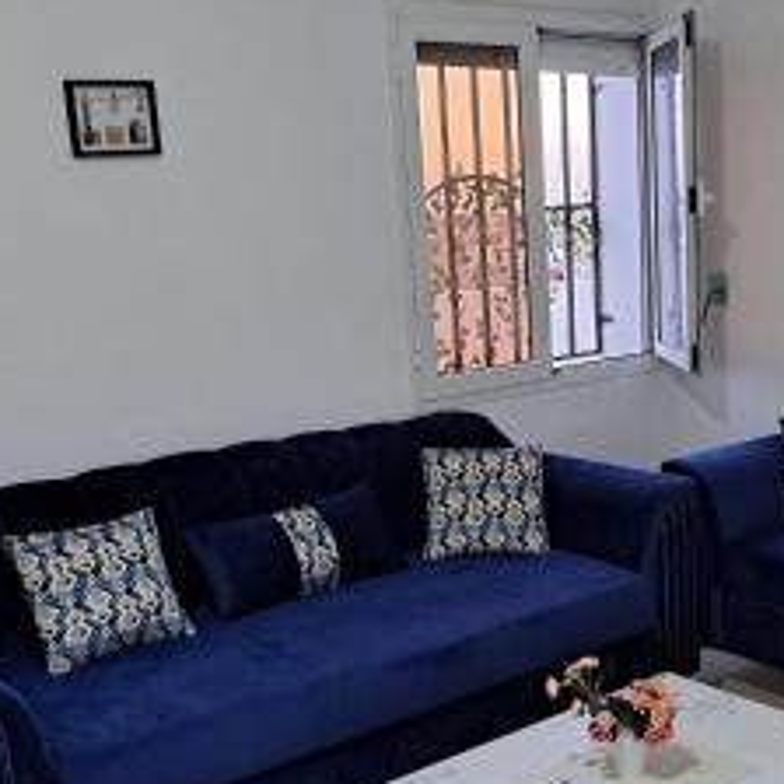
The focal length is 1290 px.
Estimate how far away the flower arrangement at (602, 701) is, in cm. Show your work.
Opposite edges: (544, 681), (676, 724)
Actual size ≈ 26.3 cm
Apparent size = √((676 - 544)² + (724 - 681)²) = 139 px
Distance from the camera = focal length × actual size / apparent size = 1290 × 26.3 / 139 = 244.1 cm
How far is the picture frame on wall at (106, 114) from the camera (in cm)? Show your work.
Opposite edges: (67, 118), (158, 118)
Actual size ≈ 24.5 cm
Apparent size = 158 - 67 = 91 px
Distance from the camera = focal length × actual size / apparent size = 1290 × 24.5 / 91 = 347.3 cm
